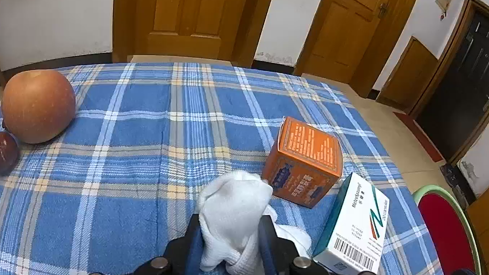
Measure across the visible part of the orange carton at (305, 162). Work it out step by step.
Real size ≈ 6.0 cm
Endpoints: (289, 201), (320, 130)
Size in pixels = √((320 - 289)² + (201 - 130)²) = 77 px
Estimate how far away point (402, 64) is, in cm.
163.4
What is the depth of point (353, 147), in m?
0.236
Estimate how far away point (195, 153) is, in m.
0.179
